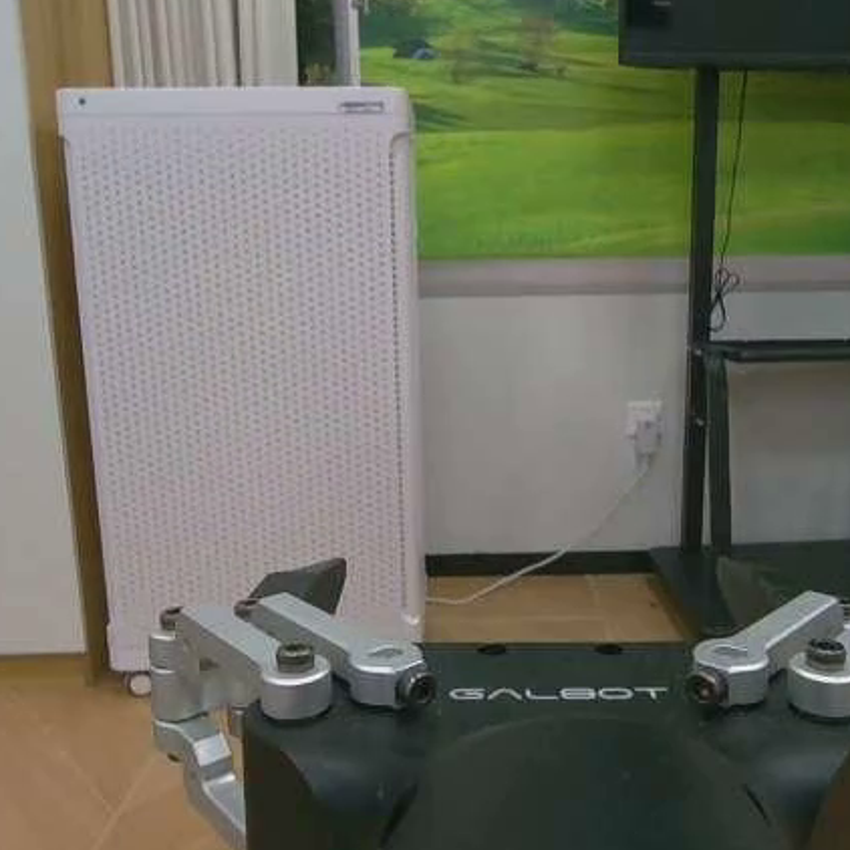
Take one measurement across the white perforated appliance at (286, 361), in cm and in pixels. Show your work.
True size ≈ 55.7 cm
Opposite edges: (88, 381), (416, 349)
Size in pixels = √((416 − 88)² + (381 − 349)²) = 330 px
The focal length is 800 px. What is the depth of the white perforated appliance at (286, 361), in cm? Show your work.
Depth = focal length × true size / size in pixels = 800 × 55.7 / 330 = 135.0 cm
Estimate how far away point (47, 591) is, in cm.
144.2
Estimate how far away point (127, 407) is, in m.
1.35
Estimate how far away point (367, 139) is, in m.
1.28
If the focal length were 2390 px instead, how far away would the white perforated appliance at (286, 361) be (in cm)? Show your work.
Depth = focal length × true size / size in pixels = 2390 × 55.7 / 330 = 403.4 cm
